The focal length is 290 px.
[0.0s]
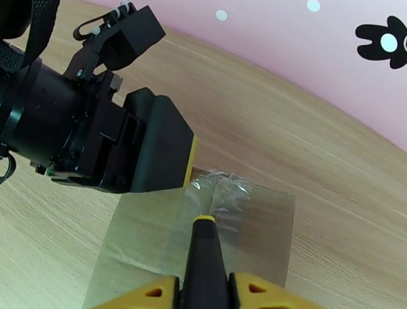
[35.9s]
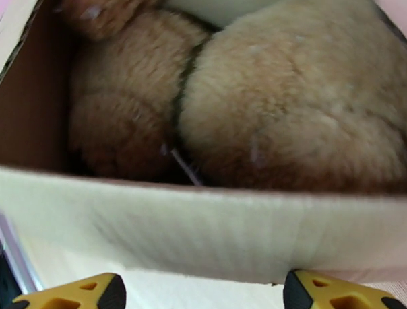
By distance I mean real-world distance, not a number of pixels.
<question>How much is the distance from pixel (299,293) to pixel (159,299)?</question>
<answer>17.3 cm</answer>
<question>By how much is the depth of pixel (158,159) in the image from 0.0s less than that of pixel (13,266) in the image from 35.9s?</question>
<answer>10.1 cm</answer>
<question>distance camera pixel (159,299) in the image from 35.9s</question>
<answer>21.6 cm</answer>
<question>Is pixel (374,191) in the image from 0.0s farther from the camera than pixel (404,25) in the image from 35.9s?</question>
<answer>yes</answer>
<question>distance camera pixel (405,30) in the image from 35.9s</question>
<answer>21.1 cm</answer>
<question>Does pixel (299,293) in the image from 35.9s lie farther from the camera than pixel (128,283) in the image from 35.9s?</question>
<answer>no</answer>
